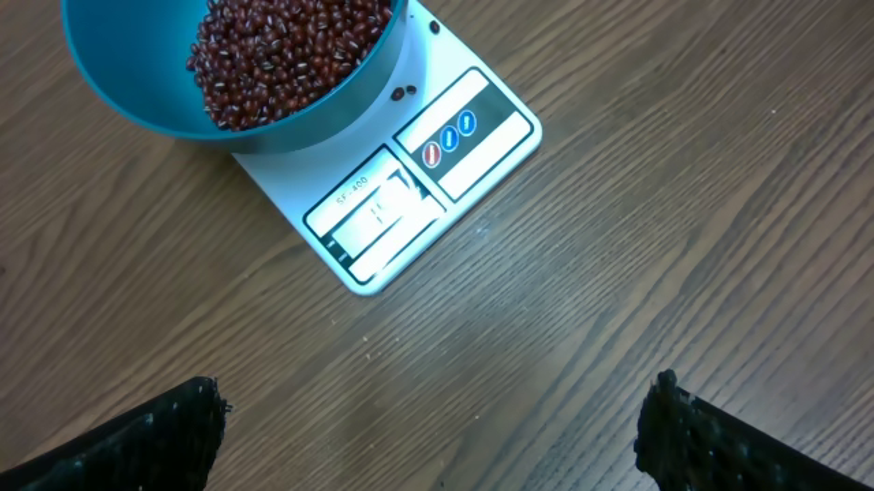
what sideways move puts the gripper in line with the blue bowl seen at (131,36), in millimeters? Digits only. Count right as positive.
-163
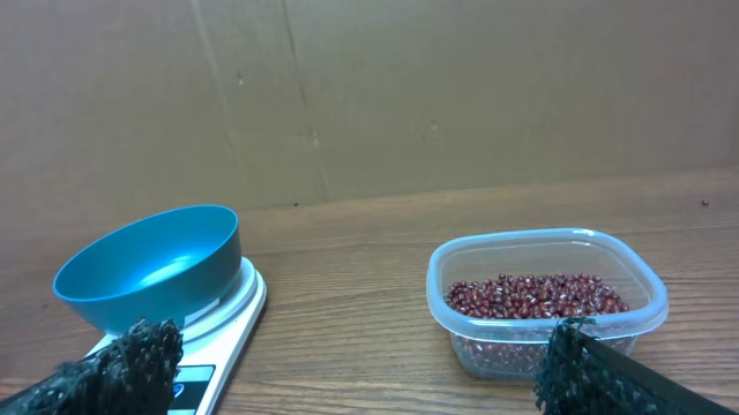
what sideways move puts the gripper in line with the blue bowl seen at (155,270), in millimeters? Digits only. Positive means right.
-244
